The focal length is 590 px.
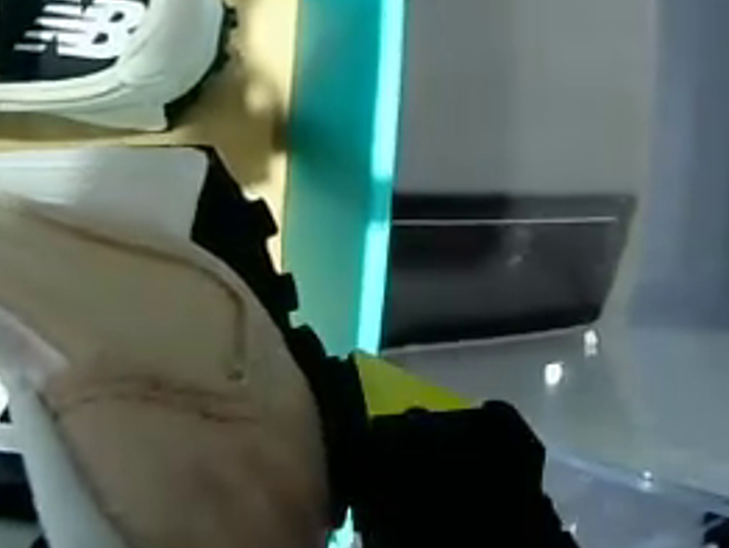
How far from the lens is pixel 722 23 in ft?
4.402

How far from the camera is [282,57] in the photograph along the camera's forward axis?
303 mm

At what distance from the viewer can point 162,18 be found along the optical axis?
0.546 feet

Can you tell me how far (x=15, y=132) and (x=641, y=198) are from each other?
1.429ft

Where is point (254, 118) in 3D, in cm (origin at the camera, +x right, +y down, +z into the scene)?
(-6.0, -8.4, 30.9)

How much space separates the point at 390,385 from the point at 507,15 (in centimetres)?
31.6

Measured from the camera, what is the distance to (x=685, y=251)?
151.3 cm

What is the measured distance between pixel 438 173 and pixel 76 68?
0.221 metres

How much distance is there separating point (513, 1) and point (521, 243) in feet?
0.535

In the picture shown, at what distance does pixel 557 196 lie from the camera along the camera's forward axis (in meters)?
0.398

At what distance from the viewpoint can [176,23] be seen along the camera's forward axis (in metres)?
0.173

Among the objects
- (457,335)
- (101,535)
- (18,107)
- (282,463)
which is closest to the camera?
(101,535)

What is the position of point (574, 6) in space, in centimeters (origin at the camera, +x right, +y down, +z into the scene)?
(14.9, -17.7, 35.8)

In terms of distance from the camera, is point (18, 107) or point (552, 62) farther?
point (552, 62)

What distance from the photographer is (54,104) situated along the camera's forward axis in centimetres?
19.5

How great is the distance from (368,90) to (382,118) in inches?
0.52

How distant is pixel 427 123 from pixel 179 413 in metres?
0.304

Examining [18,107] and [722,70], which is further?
[722,70]

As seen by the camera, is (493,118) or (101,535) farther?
(493,118)

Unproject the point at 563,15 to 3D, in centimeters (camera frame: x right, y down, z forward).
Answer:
(13.9, -17.0, 35.8)

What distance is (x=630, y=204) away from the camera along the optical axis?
0.425 meters

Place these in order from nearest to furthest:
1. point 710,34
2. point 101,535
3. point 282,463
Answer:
1. point 101,535
2. point 282,463
3. point 710,34

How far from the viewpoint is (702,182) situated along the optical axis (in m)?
1.463
